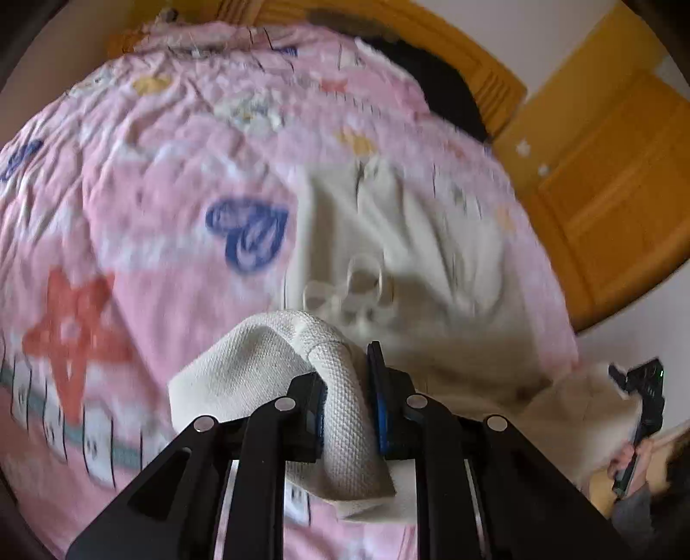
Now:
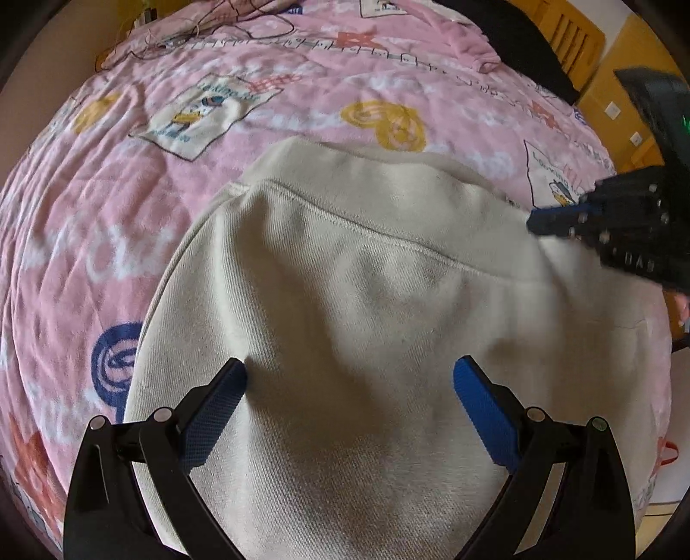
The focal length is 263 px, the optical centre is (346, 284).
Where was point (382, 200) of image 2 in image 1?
[367, 169]
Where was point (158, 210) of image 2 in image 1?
[250, 156]
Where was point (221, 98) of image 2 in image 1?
[264, 109]
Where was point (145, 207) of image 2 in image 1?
[241, 152]
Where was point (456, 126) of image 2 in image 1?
[393, 152]
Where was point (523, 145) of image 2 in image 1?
[433, 166]
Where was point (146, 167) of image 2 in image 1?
[232, 134]
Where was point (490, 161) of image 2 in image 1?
[410, 170]
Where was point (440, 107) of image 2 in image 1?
[384, 140]
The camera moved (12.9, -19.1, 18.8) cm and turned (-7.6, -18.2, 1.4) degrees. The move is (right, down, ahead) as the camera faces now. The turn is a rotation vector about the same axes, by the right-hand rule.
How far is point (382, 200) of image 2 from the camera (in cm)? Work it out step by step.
Same point in image 1: (367, 169)
Lens distortion: too large to triangulate
Depth: about 16.2 cm
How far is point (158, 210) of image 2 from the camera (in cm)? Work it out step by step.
Same point in image 1: (250, 156)
Lens distortion: too large to triangulate
Depth: about 18.8 cm
